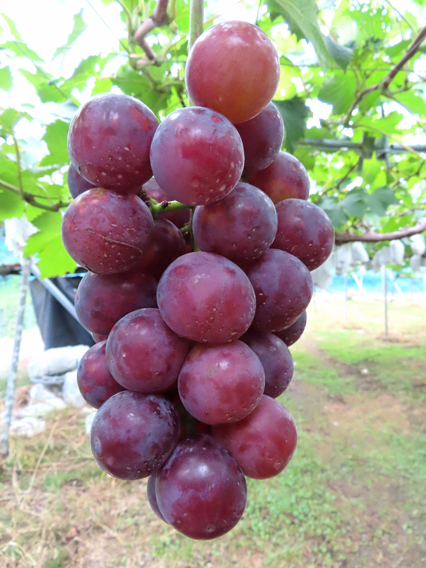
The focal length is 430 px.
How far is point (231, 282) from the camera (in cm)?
14.8
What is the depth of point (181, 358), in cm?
16.0
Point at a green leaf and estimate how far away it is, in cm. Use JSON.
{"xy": [49, 246], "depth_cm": 29.2}
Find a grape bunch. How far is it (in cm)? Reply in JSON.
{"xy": [193, 279], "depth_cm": 14.7}
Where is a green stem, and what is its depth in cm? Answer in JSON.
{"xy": [18, 165], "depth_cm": 26.3}
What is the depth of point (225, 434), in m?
0.165
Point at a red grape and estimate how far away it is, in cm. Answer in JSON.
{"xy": [233, 70], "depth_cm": 14.6}
